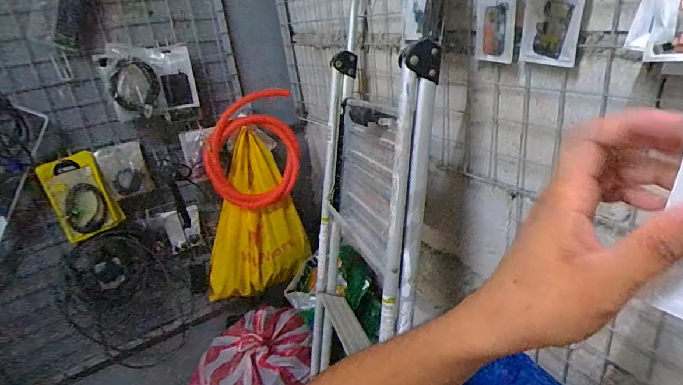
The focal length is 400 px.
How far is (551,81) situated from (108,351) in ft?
4.06

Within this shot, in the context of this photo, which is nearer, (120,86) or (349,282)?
(120,86)

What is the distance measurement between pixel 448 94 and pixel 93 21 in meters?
0.74

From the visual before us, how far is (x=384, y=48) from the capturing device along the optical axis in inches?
32.41

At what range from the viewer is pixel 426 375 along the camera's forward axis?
28.8 centimetres

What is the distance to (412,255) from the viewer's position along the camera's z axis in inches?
23.30

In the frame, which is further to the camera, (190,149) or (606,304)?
(190,149)

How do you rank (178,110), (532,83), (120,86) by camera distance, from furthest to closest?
(178,110)
(120,86)
(532,83)

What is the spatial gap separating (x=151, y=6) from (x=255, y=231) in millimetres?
622

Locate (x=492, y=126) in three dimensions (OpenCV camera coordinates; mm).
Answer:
(248, -109, 651)

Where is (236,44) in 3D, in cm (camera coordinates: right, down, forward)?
(-29.4, -41.3, 110.6)

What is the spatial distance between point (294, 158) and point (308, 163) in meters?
0.26

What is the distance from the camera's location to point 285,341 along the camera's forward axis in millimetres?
1075

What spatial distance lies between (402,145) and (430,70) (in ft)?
0.35

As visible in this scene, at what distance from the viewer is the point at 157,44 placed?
959mm

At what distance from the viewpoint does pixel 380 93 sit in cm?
89.6

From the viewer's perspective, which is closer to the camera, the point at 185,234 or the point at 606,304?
the point at 606,304

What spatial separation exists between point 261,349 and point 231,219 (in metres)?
0.35

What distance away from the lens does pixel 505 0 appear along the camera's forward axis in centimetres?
53.9

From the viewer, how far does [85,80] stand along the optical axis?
853 mm

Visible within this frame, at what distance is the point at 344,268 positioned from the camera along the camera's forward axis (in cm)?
116.6

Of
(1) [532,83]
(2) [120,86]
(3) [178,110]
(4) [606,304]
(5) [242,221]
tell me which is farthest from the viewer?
(5) [242,221]

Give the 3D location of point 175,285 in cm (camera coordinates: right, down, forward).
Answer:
(-48.9, 27.4, 116.9)
